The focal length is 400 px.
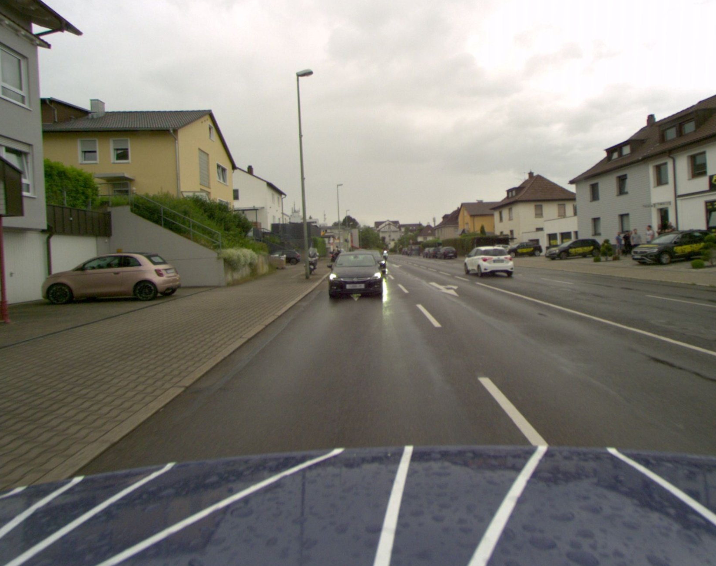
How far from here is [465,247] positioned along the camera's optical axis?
49.7 meters

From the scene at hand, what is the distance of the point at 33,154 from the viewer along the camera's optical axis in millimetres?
13892

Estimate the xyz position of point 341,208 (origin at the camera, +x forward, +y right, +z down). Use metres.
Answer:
(54.00, -1.86, -10.28)

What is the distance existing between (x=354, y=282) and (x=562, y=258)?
21.6 meters

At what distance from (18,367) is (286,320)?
178 inches

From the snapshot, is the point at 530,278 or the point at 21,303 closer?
the point at 21,303

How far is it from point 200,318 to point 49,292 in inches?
248

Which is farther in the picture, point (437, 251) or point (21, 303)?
point (437, 251)

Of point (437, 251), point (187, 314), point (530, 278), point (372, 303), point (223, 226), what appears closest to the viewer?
point (187, 314)

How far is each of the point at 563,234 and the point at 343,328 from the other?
115 feet

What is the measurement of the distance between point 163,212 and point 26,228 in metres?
5.11

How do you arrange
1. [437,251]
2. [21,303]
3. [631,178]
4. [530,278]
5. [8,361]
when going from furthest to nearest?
[437,251]
[631,178]
[530,278]
[21,303]
[8,361]

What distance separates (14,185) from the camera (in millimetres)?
9651

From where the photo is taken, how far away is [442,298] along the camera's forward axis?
12047mm

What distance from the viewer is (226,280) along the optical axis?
17.8 meters

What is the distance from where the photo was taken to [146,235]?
1810cm

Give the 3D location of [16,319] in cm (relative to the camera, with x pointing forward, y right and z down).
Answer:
(1126, -837, 83)

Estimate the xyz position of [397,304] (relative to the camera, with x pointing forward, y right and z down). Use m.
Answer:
(11.57, 1.24, 0.60)

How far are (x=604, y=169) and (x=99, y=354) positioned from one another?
105ft

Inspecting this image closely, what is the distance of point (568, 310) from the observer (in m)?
9.00

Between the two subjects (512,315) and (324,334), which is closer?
(324,334)

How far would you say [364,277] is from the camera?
40.6 feet

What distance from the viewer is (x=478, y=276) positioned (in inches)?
748
